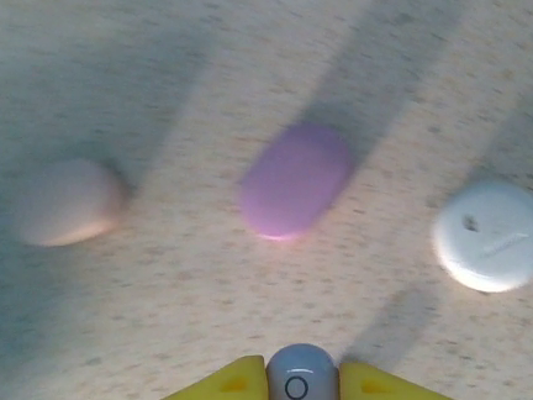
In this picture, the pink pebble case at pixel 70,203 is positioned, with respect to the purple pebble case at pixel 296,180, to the left.
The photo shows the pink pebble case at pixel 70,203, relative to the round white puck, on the left.
